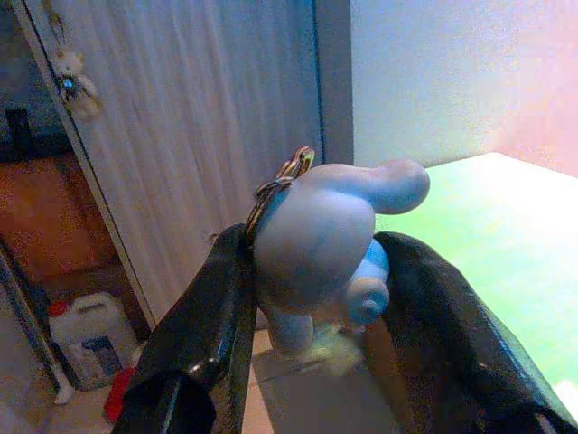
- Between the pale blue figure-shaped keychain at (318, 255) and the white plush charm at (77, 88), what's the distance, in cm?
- about 77.0cm
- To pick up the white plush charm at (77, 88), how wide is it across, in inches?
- about 2.1in
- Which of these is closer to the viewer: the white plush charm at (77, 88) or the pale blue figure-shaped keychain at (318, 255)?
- the pale blue figure-shaped keychain
